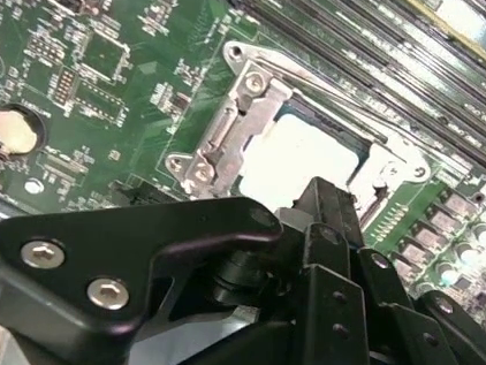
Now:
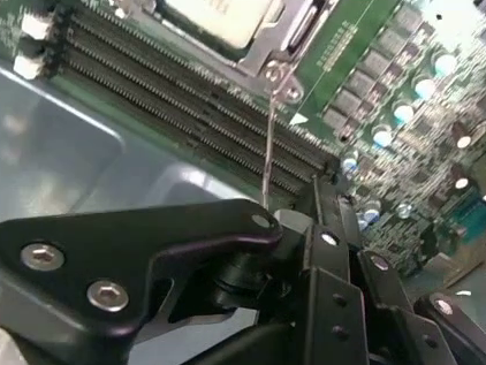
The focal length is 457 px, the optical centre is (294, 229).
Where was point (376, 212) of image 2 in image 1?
hidden
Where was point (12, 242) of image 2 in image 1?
on the gripper
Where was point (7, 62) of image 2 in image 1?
hidden
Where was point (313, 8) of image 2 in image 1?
[375, 197]
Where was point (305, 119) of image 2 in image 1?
hidden
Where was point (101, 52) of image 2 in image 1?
hidden
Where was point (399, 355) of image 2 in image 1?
on the gripper
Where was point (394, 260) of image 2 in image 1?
out of view
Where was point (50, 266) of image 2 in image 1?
on the gripper
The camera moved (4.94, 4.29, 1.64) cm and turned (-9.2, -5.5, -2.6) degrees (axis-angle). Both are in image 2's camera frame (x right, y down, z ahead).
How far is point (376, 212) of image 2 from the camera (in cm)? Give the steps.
Match in image 1: hidden, so can't triangulate
Depth by eye ≈ 23.7 cm
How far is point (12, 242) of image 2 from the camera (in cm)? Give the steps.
Match in image 1: it moves with the camera, so can't triangulate
Depth by eye ≈ 6.9 cm
